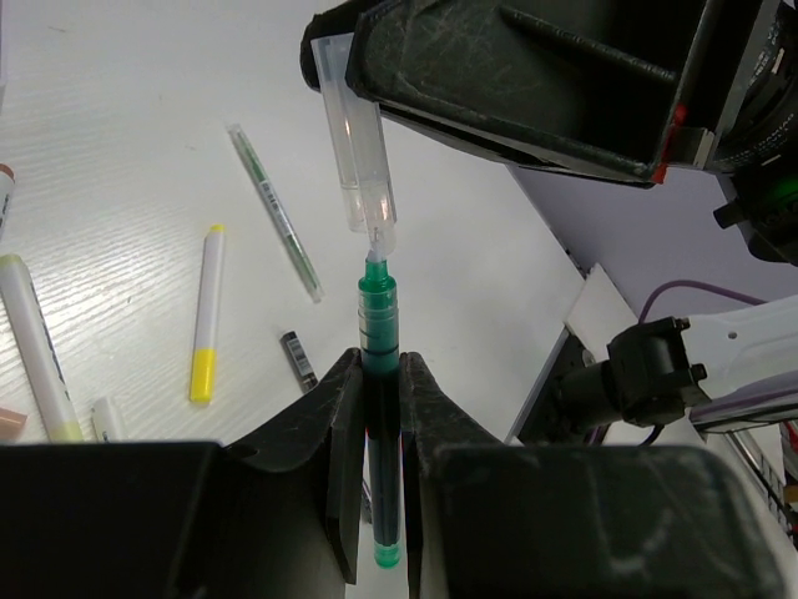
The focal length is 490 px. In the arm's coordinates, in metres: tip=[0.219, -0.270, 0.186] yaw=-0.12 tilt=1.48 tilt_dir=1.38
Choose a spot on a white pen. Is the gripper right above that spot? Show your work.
White pen: pixel (18, 292)
Where the gripper would land: (191, 474)
Gap right in the picture ~ -0.107 m
Gap up in the picture ~ 0.073 m
Picture right, in the arm's axes = (cos(yaw), sin(yaw)) = (cos(-0.12), sin(-0.12)) = (0.993, -0.120)
Picture up, in the arm's axes = (-sin(yaw), cos(yaw)) = (0.120, 0.993)
Move = gap right * picture right + gap up * picture up = -0.107 * (0.993, -0.120) + 0.073 * (0.120, 0.993) = (-0.097, 0.085) m
Goal = tip + move = (0.219, -0.270) + (-0.097, 0.085) = (0.122, -0.185) m
Distance to move = sqrt((-0.097)**2 + 0.085**2) = 0.129 m
Lined up (within 0.02 m)? 0.129 >= 0.02, so no
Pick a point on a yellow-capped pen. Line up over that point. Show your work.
Yellow-capped pen: pixel (203, 368)
Where the gripper would land: (191, 474)
Gap right in the picture ~ -0.009 m (as if seen from straight overhead; perspective puts the point's pixel right of the landing spot)
Gap up in the picture ~ 0.058 m
Picture right, in the arm's axes = (cos(yaw), sin(yaw)) = (cos(-0.12), sin(-0.12)) = (0.993, -0.120)
Picture up, in the arm's axes = (-sin(yaw), cos(yaw)) = (0.120, 0.993)
Move = gap right * picture right + gap up * picture up = -0.009 * (0.993, -0.120) + 0.058 * (0.120, 0.993) = (-0.002, 0.059) m
Goal = tip + move = (0.219, -0.270) + (-0.002, 0.059) = (0.217, -0.211) m
Distance to move = sqrt((-0.002)**2 + 0.059**2) = 0.059 m
Lined up before the move (within 0.02 m)? 0.059 >= 0.02, so no
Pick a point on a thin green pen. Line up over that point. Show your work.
Thin green pen: pixel (242, 144)
Where the gripper would land: (191, 474)
Gap right in the picture ~ -0.020 m (as if seen from straight overhead; perspective puts the point's pixel right of the landing spot)
Gap up in the picture ~ 0.249 m
Picture right, in the arm's axes = (cos(yaw), sin(yaw)) = (cos(-0.12), sin(-0.12)) = (0.993, -0.120)
Picture up, in the arm's axes = (-sin(yaw), cos(yaw)) = (0.120, 0.993)
Move = gap right * picture right + gap up * picture up = -0.020 * (0.993, -0.120) + 0.249 * (0.120, 0.993) = (0.010, 0.250) m
Goal = tip + move = (0.219, -0.270) + (0.010, 0.250) = (0.229, -0.020) m
Distance to move = sqrt(0.010**2 + 0.250**2) = 0.250 m
Lined up before the move (within 0.02 m)? 0.250 >= 0.02, so no
